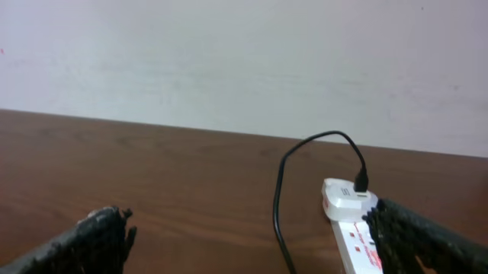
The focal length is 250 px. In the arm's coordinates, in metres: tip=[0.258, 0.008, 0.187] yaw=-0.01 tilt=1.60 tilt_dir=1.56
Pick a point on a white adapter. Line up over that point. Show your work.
White adapter: pixel (348, 205)
Spot straight below the gripper: below the picture
Offset right in the picture: about 0.149 m
Offset up in the picture: about 0.197 m
Picture right, in the arm's axes = (cos(yaw), sin(yaw)) = (cos(-0.01), sin(-0.01)) = (1.000, -0.010)
Picture up, in the arm's axes = (-sin(yaw), cos(yaw)) = (0.010, 1.000)
Move = offset right * picture right + offset up * picture up = 0.149 * (1.000, -0.010) + 0.197 * (0.010, 1.000) = (0.151, 0.196) m
Target = tip + move = (0.258, 0.008) + (0.151, 0.196) = (0.409, 0.204) m
Distance to move = sqrt(0.151^2 + 0.196^2) = 0.247 m
Lined up before moving (within 0.02 m)? 0.247 >= 0.02, so no
